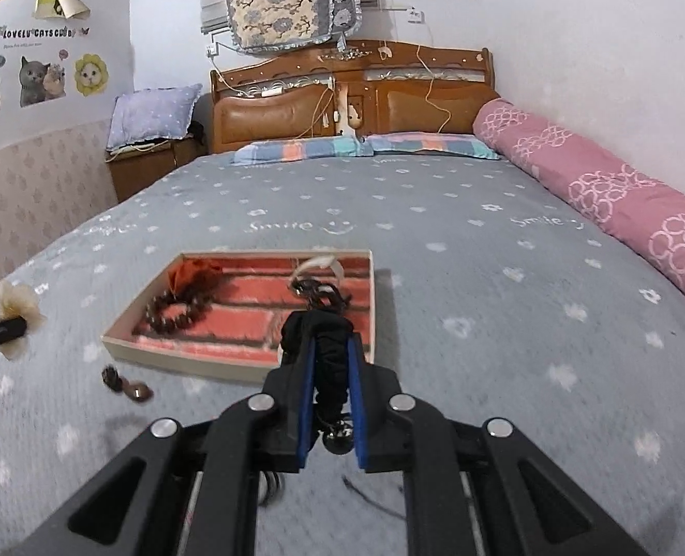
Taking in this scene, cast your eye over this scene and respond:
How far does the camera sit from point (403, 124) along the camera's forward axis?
1624 millimetres

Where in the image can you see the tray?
[184,351]

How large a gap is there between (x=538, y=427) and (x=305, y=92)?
1914 millimetres

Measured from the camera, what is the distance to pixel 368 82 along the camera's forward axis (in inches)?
63.93

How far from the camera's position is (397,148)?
4.524 ft

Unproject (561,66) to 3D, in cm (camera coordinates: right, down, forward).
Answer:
(92.3, -84.6, 86.0)

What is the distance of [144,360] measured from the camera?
0.314 meters

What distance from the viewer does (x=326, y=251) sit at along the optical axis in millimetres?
495

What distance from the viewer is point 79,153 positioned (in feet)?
4.427

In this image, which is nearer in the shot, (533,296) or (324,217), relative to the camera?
(533,296)

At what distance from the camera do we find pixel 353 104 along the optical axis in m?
1.636

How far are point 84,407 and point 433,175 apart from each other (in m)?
1.122

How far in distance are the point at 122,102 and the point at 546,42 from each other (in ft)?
8.301

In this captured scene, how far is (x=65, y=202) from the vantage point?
1.301 meters

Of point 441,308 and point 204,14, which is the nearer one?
point 441,308

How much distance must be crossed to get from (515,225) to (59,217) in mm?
2110

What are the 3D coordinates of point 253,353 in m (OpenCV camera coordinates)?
(-0.100, 0.086, 0.347)

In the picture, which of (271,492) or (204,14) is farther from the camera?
(204,14)
